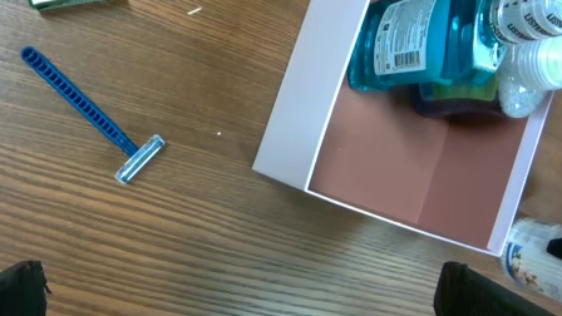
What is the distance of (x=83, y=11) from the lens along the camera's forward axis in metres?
0.274

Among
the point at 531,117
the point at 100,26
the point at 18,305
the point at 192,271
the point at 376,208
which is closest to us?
the point at 18,305

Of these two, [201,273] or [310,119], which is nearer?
[310,119]

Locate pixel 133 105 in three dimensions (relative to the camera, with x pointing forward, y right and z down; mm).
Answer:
(295, -111, -39)

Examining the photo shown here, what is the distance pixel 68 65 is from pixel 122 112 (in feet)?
0.162

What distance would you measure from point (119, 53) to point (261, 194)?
160 millimetres

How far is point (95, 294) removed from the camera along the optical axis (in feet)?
0.986

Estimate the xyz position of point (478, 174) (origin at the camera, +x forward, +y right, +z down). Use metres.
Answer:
(0.379, 0.174, 0.014)

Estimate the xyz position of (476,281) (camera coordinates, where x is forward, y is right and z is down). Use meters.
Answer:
(0.086, 0.039, 0.025)

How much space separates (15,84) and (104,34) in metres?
0.070

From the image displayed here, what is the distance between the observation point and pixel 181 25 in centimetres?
30.4

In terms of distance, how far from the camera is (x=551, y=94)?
34.7cm

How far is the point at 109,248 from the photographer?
30.1 cm

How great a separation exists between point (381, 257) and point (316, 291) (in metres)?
0.074

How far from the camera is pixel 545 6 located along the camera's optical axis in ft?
0.706

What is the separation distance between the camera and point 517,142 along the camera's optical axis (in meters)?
0.354

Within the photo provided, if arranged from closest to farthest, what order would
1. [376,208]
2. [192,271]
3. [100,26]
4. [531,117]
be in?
[100,26] < [192,271] < [531,117] < [376,208]

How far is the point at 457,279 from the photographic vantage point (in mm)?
92

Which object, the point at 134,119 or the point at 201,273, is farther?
the point at 201,273

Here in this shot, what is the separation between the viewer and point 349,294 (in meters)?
0.397

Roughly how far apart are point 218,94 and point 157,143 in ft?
0.210

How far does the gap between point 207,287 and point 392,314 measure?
195 millimetres

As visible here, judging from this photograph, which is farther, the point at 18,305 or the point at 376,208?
the point at 376,208
